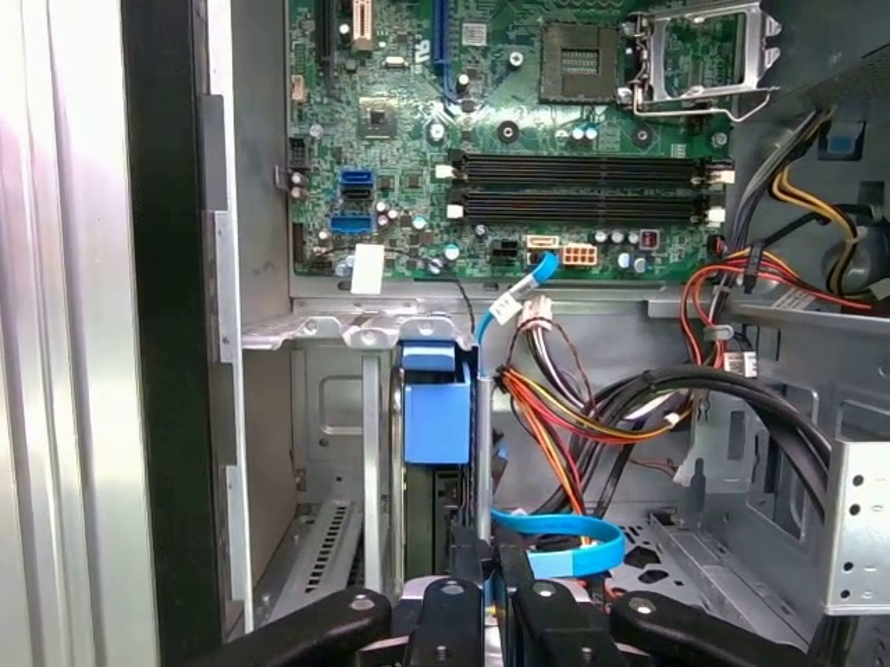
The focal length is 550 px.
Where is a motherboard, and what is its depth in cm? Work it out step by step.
Position in the image: (467, 138)
Edges: (289, 141), (727, 141)
Apparent span = 727 − 289 = 438 px
Actual span ≈ 24.0 cm
Distance from the camera = focal length × actual span / apparent span = 550 × 24.0 / 438 = 30.1 cm
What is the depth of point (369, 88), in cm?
29.7
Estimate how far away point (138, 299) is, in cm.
15.4
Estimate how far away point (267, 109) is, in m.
0.27
